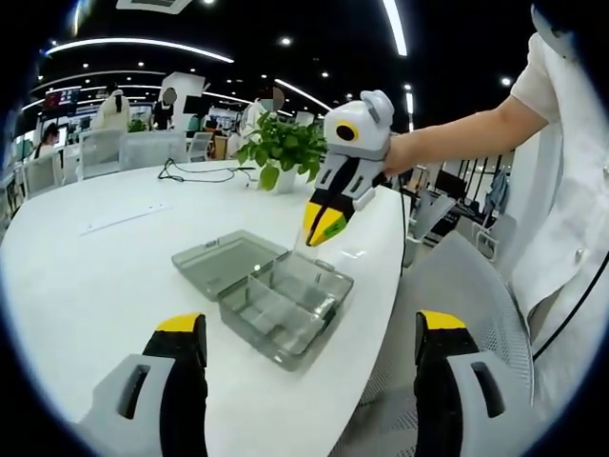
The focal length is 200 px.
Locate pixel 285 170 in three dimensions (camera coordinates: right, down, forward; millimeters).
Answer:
(-84, -206, 708)

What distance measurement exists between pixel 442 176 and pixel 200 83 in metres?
6.276

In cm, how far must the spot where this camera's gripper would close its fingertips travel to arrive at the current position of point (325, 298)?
19.4

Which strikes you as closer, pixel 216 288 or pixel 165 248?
pixel 216 288

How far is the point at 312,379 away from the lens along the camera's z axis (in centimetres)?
17.3

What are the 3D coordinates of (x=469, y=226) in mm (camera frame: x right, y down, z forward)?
(2155, -16, 2055)

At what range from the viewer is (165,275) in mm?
248

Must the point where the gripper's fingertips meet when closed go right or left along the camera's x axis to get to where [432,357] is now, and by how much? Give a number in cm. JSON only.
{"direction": "right", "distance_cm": 4.8}

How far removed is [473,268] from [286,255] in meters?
0.303

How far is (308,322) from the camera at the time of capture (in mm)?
205

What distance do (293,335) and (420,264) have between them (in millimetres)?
300

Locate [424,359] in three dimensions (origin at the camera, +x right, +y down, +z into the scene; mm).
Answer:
(51, 58, 63)

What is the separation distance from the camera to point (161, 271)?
25.1 cm

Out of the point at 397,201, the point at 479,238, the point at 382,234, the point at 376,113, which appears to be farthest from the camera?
the point at 479,238

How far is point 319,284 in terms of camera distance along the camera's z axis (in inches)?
12.34

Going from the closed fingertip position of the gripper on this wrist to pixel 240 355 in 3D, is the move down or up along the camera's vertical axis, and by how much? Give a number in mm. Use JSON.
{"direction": "down", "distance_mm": 84}

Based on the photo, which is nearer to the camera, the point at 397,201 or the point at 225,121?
the point at 397,201

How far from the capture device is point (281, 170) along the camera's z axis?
27.79 inches

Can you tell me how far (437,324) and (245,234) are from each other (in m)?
0.350

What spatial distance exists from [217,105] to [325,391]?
248.18 inches

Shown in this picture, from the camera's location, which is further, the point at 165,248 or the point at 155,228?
the point at 155,228

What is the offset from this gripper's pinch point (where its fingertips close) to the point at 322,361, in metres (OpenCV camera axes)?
(0.012, 0.099, 0.082)

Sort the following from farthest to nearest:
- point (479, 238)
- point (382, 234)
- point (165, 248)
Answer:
1. point (479, 238)
2. point (382, 234)
3. point (165, 248)

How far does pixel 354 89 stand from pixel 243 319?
535.5 cm

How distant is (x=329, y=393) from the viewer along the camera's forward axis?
0.158m

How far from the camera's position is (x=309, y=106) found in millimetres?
5287

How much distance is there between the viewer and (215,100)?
14.630 feet
